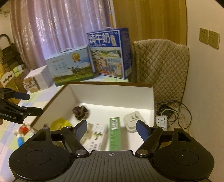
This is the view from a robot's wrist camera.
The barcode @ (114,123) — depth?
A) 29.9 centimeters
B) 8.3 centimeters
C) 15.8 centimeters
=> A
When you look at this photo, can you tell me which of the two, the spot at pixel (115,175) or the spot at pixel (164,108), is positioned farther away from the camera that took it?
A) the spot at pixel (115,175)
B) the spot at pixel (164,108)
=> B
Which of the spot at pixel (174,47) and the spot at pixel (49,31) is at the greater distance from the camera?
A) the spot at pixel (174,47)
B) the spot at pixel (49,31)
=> B
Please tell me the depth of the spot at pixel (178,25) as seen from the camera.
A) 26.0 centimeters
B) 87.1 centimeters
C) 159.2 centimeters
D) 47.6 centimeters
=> D
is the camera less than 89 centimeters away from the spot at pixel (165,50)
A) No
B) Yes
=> B
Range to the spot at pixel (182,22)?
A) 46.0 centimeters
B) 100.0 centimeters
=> A
